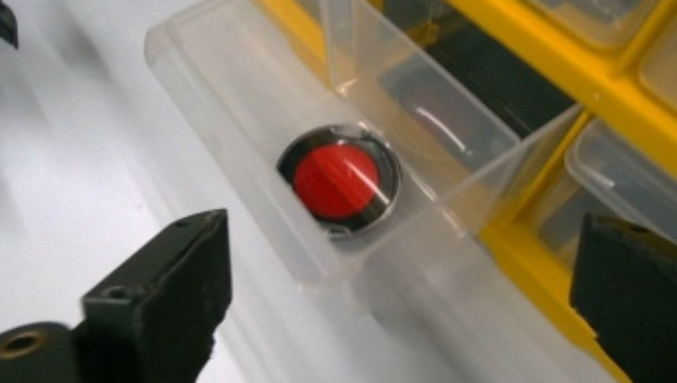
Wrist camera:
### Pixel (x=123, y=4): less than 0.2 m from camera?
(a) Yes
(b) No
b

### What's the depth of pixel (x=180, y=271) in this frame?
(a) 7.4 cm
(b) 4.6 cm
a

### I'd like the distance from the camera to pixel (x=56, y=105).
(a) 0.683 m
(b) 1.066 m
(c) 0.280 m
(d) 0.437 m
c

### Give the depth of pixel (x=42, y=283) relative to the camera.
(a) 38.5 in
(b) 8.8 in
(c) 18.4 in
b

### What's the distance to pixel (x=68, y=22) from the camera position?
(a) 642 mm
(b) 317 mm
b

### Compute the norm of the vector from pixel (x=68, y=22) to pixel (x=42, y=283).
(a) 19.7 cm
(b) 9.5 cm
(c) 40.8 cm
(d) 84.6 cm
a

